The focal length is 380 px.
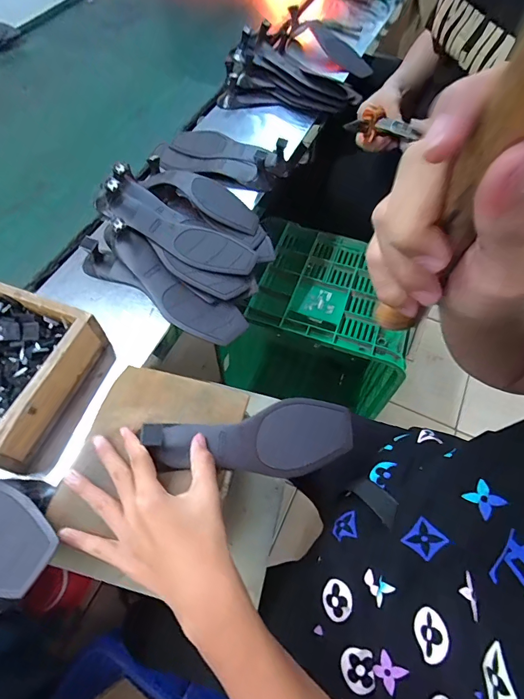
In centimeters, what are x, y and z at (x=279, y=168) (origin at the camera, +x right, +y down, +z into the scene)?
(3.0, -31.2, 65.7)

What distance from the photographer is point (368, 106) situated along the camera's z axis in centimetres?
66.7

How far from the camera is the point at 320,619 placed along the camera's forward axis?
0.40 metres

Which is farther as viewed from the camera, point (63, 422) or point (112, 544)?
point (63, 422)

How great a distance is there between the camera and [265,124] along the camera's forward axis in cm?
76.6

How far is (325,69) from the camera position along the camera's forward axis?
2.849 ft

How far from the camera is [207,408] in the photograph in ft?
1.34

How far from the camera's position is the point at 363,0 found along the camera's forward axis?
1.01 metres

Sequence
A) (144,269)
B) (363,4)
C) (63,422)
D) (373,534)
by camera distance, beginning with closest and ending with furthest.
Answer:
(373,534), (63,422), (144,269), (363,4)

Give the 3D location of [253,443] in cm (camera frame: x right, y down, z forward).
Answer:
(-0.9, 9.8, 39.5)

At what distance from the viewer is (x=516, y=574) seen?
24.4 centimetres

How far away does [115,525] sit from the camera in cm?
34.2

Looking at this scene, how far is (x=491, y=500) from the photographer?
303 millimetres

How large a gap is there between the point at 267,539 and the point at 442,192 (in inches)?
18.72

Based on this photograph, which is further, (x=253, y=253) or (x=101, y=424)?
(x=253, y=253)

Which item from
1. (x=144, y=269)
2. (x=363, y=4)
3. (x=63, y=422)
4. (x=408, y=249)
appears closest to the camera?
(x=408, y=249)

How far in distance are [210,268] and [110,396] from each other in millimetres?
219

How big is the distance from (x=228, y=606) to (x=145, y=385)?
0.738ft

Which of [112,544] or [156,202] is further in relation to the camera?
[156,202]

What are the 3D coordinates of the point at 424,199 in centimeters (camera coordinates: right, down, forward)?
(5.9, -5.5, 13.9)

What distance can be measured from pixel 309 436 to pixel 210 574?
0.17 m

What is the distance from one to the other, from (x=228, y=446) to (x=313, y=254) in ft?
1.88

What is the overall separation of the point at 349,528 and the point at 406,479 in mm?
81
